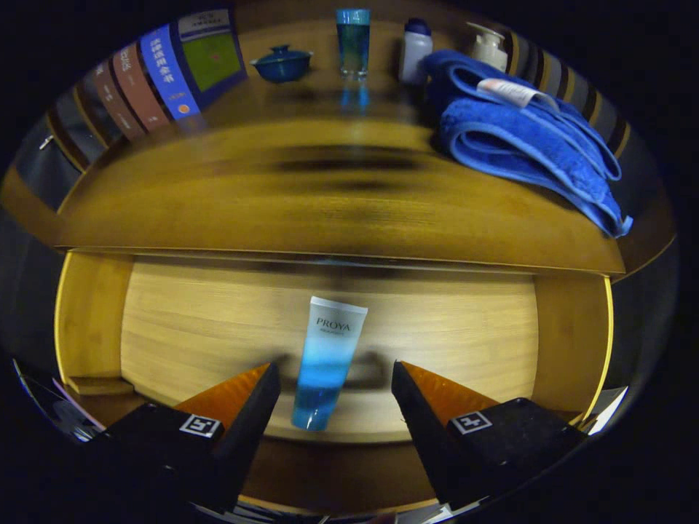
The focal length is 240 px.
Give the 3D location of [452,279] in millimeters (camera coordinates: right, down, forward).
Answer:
(82, 16, 178)

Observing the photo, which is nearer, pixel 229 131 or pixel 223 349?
pixel 229 131

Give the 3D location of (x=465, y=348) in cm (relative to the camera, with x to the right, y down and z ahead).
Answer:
(9.3, 7.8, 16.2)

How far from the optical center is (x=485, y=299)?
17.4cm

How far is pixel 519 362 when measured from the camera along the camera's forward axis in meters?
0.15

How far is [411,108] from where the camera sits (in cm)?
13.8

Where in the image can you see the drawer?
(90, 319)

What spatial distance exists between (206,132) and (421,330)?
0.24 metres

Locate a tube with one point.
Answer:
[327,361]

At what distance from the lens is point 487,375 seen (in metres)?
0.15

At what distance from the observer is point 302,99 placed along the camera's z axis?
0.470ft

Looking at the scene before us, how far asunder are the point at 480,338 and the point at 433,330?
45 millimetres

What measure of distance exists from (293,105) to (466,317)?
9.11 inches

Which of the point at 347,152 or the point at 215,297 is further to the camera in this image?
the point at 215,297

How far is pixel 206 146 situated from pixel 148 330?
205mm

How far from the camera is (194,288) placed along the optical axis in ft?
0.60

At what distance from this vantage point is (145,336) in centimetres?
16.4

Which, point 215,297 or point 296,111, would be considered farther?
point 215,297

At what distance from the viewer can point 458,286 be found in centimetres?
17.7
